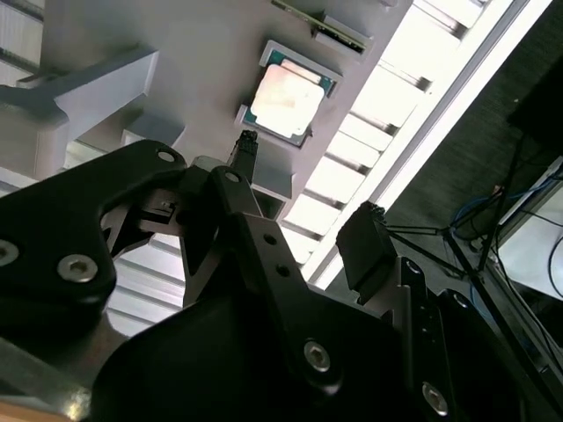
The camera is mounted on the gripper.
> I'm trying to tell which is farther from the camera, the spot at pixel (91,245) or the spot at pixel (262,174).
spot at pixel (262,174)
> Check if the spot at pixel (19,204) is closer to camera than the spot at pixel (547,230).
Yes.
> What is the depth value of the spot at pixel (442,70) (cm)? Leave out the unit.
25.2
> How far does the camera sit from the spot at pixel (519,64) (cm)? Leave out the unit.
102.2
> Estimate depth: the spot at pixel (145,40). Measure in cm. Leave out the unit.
24.0
